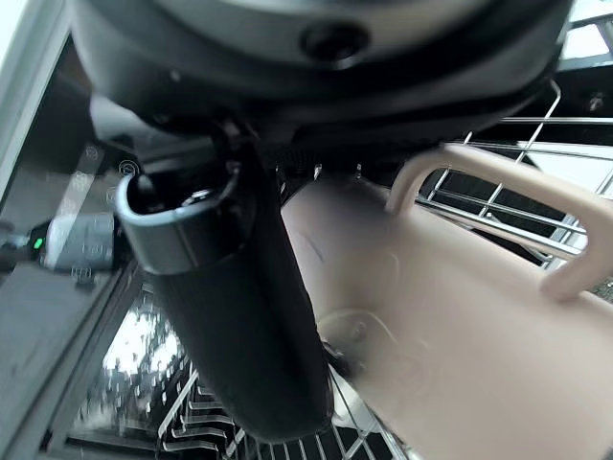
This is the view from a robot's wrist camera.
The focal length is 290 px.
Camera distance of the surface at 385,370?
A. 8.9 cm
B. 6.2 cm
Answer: A.
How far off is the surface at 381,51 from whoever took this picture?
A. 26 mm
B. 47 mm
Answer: B.
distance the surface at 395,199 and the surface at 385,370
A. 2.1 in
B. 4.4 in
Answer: A.
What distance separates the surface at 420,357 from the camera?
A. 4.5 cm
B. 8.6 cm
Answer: B.
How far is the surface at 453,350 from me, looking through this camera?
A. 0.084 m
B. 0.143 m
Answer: A.
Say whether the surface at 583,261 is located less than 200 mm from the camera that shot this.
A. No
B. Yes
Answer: B.
